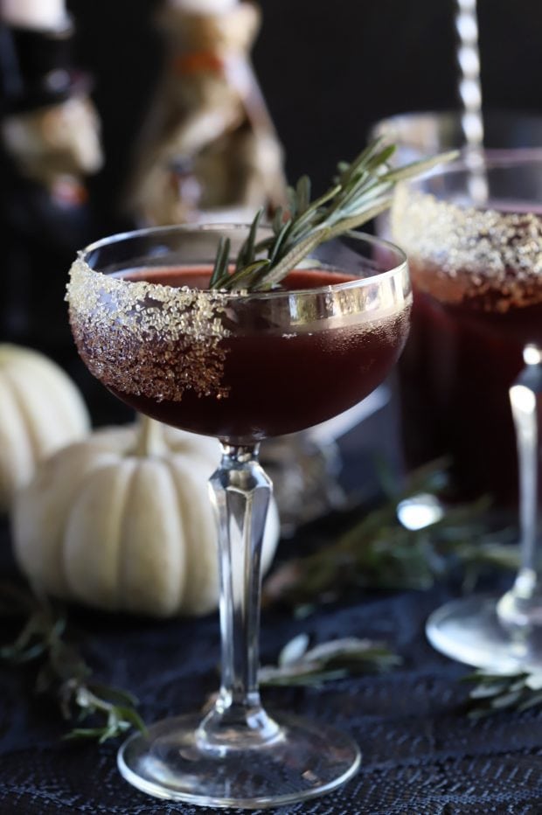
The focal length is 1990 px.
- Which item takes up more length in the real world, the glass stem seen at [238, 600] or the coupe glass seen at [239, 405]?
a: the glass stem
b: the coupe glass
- b: the coupe glass
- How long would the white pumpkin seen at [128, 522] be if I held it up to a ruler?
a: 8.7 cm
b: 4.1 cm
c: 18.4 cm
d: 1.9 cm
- a: 8.7 cm
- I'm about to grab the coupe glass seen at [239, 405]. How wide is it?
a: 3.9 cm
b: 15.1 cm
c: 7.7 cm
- c: 7.7 cm
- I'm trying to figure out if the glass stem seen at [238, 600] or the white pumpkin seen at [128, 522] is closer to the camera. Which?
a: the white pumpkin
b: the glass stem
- b: the glass stem
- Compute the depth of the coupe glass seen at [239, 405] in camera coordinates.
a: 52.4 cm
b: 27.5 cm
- a: 52.4 cm
